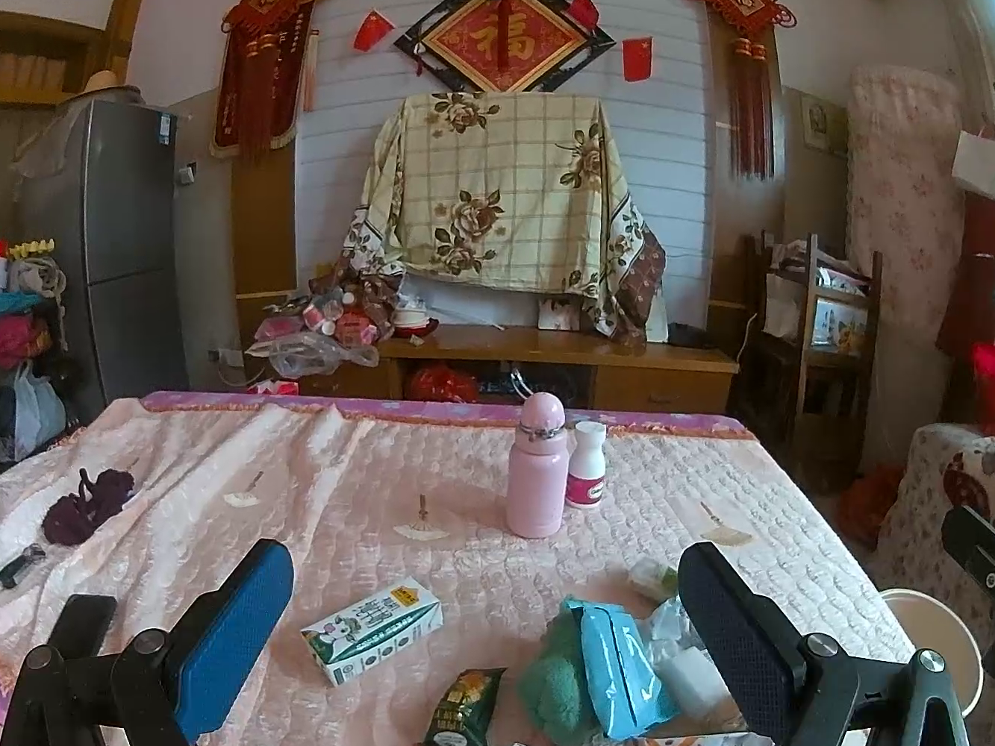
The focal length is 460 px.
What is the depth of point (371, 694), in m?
0.32
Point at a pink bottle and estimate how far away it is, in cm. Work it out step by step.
Location: (539, 456)
Endpoints: (509, 462), (567, 469)
Apparent span = √((567 - 509)² + (469 - 462)²) = 58 px
True span ≈ 6.5 cm
Depth = focal length × true span / apparent span = 460 × 6.5 / 58 = 51.6 cm
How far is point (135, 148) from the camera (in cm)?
113.5
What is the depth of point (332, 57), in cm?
142.9
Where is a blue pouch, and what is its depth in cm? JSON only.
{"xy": [631, 699], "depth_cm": 27.5}
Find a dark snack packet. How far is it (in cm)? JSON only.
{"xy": [460, 719], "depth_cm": 28.3}
